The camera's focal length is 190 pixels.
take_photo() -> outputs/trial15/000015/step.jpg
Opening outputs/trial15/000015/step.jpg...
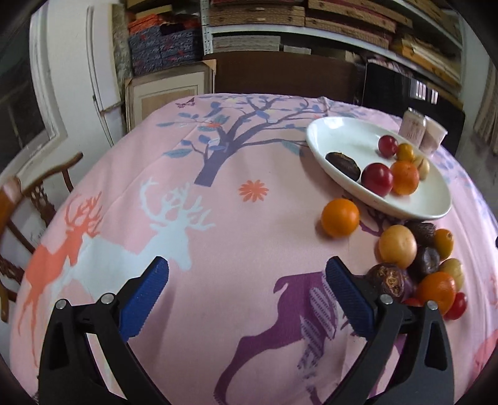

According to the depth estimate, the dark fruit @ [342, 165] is 19.8cm from the camera.
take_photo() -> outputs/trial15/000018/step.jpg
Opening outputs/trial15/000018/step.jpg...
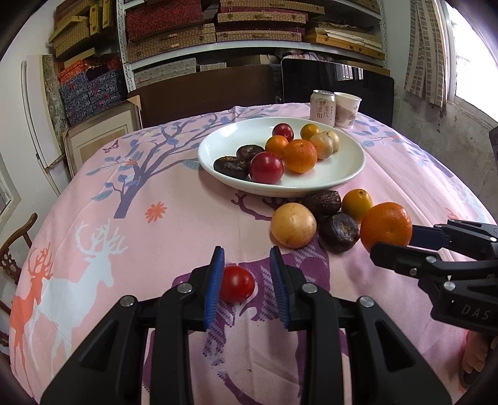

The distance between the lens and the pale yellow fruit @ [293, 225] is 16.3cm.
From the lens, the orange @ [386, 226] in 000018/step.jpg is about 11.0cm away.
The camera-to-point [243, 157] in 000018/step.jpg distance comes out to 26.9cm.
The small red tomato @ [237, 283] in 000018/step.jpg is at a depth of 13.1cm.
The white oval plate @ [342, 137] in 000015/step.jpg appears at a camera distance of 29.6cm.
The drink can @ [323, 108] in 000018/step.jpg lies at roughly 37.9cm from the camera.
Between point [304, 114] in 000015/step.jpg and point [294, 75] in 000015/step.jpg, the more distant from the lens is point [294, 75] in 000015/step.jpg.
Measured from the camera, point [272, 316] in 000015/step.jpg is 12.3cm away.
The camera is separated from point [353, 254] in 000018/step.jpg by 16.1cm.
